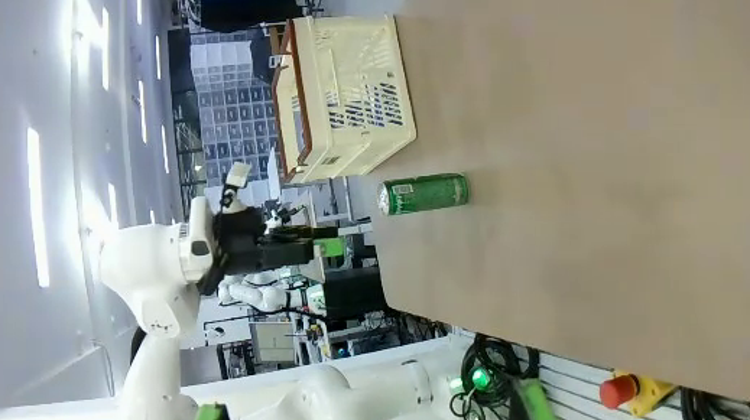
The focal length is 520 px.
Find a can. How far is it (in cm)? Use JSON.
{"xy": [422, 194], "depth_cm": 76.5}
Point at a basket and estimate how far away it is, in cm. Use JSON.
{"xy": [344, 93], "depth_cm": 93.8}
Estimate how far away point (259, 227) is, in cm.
68.2
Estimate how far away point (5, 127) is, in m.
2.678
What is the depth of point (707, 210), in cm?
36.9
